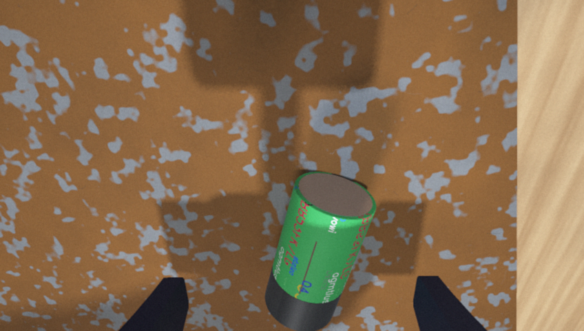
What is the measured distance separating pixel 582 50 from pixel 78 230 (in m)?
0.226

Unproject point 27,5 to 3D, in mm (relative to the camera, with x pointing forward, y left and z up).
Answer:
(128, 95, 57)

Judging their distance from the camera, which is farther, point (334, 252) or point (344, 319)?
point (344, 319)

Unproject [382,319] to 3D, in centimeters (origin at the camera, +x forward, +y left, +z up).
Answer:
(19.3, -4.9, -8.4)

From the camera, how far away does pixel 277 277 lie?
14.9cm

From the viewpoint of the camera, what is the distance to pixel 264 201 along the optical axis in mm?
162

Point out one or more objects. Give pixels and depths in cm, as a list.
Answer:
- battery (317, 249): 13.2 cm

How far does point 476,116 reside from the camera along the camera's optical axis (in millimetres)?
140

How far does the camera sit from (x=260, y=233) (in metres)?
0.170

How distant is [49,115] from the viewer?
0.483 feet

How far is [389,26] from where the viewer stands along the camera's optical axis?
0.415ft

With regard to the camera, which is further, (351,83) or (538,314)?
(538,314)

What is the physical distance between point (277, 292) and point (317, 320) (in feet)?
0.068

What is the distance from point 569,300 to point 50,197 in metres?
0.261

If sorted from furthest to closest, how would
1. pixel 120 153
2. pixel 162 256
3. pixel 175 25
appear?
1. pixel 162 256
2. pixel 120 153
3. pixel 175 25

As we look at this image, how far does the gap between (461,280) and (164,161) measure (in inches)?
6.06

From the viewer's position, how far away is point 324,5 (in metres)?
0.124

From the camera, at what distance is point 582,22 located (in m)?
0.124
